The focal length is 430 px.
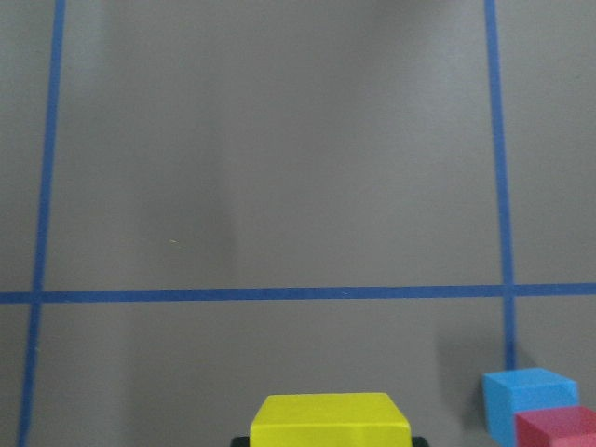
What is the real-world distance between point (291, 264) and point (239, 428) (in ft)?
0.467

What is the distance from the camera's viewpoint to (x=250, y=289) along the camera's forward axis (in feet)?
1.210

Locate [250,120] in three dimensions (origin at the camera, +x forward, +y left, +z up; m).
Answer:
(0.384, 0.042, 0.093)

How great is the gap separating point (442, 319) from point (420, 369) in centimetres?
4.5

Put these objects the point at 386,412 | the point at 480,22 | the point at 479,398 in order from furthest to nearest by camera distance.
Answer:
the point at 480,22 > the point at 479,398 > the point at 386,412

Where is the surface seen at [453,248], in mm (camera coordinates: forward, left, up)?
(368, -132, -19)

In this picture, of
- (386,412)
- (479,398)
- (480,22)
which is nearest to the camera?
(386,412)

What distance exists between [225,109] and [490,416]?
34.2cm

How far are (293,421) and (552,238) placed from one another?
12.32 inches

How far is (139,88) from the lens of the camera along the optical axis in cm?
39.0

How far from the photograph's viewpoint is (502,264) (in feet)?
1.199

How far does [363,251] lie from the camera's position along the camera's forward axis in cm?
36.9

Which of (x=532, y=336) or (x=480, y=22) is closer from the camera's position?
(x=532, y=336)

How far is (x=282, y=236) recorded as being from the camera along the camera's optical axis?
14.66 inches

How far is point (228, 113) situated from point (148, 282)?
164 mm

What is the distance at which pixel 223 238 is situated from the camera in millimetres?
374

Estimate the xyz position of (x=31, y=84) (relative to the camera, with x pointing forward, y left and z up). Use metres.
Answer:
(0.394, 0.245, 0.129)

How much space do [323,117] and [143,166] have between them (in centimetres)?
16.5

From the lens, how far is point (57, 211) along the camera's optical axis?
1.248 feet

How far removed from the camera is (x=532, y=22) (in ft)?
1.264

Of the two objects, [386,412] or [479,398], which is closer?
[386,412]

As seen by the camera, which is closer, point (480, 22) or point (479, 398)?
point (479, 398)

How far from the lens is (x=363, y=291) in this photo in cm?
36.6
